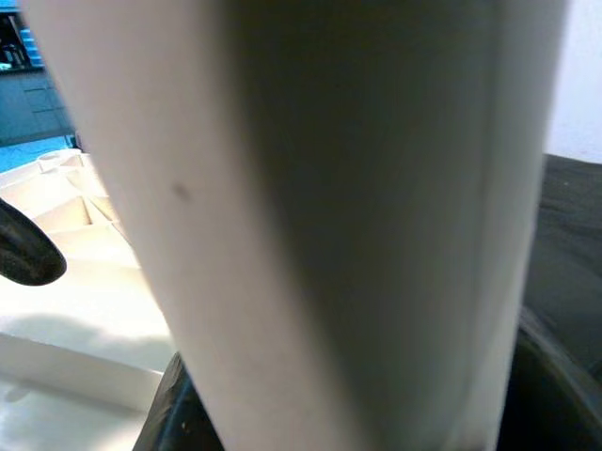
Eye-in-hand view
the spot at x=68, y=205 camera range (inches)	11
direct distance the held leg at x=330, y=215–the spot at x=68, y=205 (inches)	12
the spot at x=41, y=402 camera depth (inches)	8
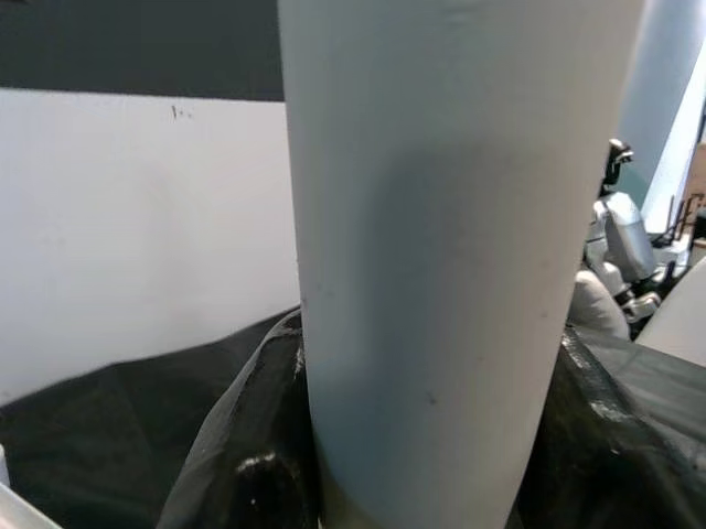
the spot at x=66, y=231 camera range (inches)	19
direct distance the spot at x=535, y=418–the spot at x=63, y=249 (inches)	22
the spot at x=63, y=249 camera depth (inches)	19
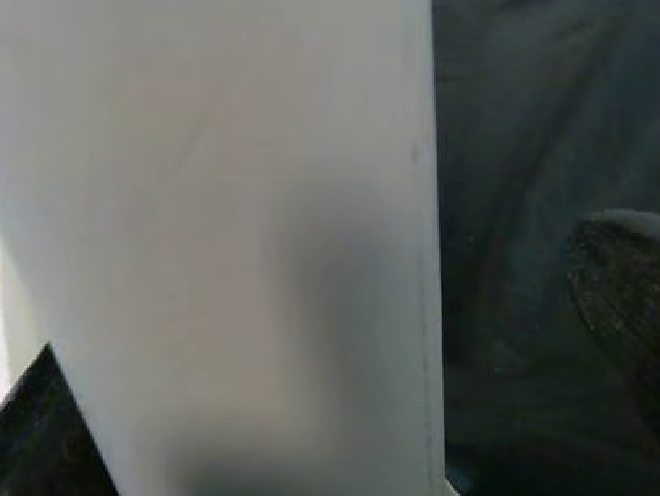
the spot at x=605, y=107 camera range (inches)	15
direct distance the spot at x=641, y=364–the spot at x=630, y=184 (inches)	11
the spot at x=643, y=265 camera depth (inches)	3
